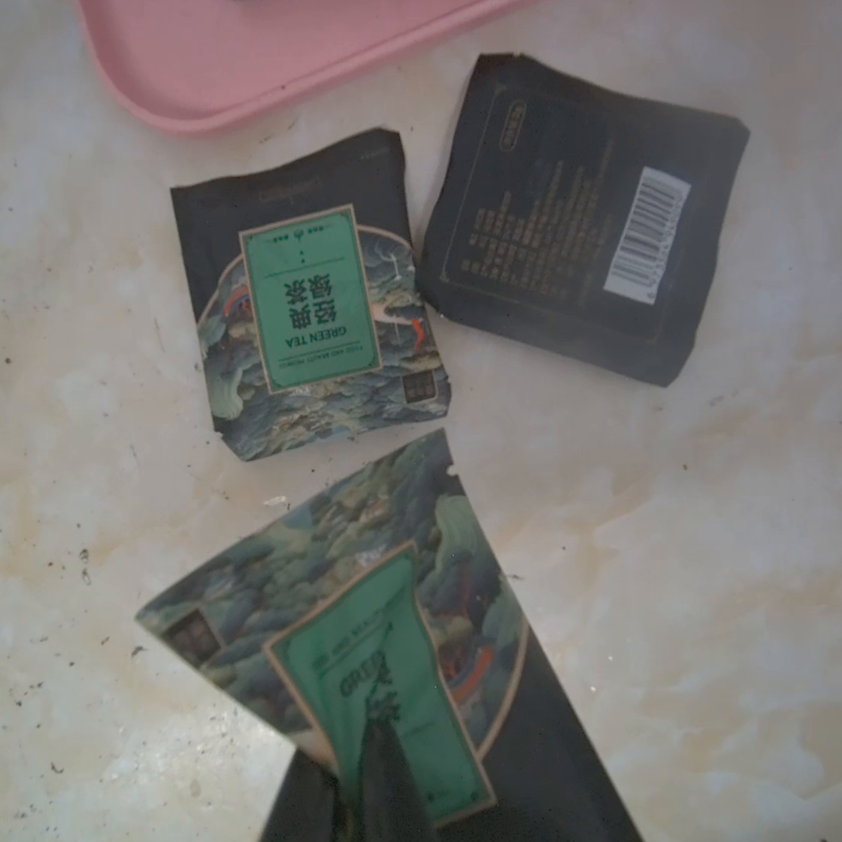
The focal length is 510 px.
Q: Any idea how far the pink tray located at [203, 59] is from the black barcode tea bag located at [568, 256]? Give it in centimeters. Roughly is fine.
A: 13cm
Q: Before I do anything, I need to know how wide the black barcode tea bag located at [568, 256] is. Give it in centimeters. Roughly is fine.
A: 8cm
